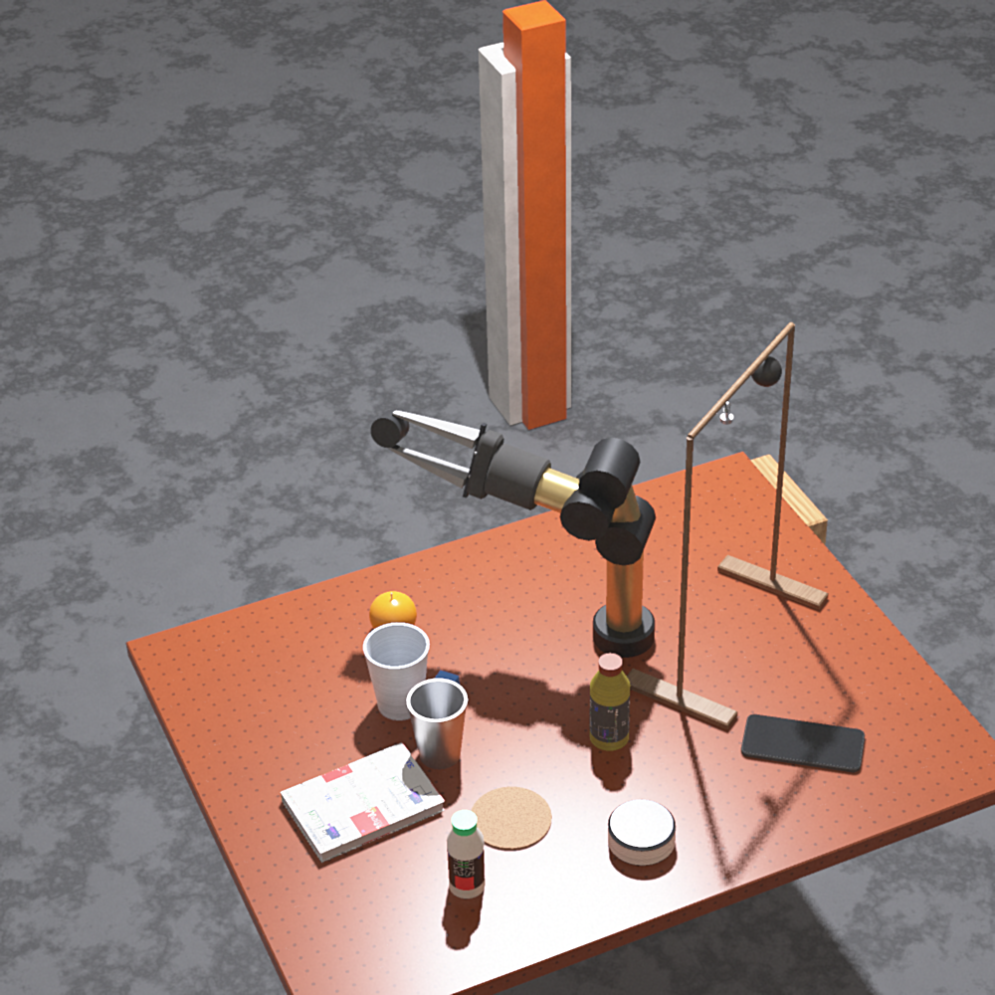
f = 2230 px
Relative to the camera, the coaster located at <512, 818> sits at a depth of 2.83 meters.
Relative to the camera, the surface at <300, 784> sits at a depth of 2.86 meters.
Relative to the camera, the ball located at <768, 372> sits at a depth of 2.83 meters.
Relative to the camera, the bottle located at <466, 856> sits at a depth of 2.69 meters.
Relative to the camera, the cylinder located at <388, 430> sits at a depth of 2.96 meters.
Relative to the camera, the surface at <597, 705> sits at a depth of 2.88 meters.
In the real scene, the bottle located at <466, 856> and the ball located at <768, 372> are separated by 0.72 meters, point to point.
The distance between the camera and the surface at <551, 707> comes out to 2.99 meters.
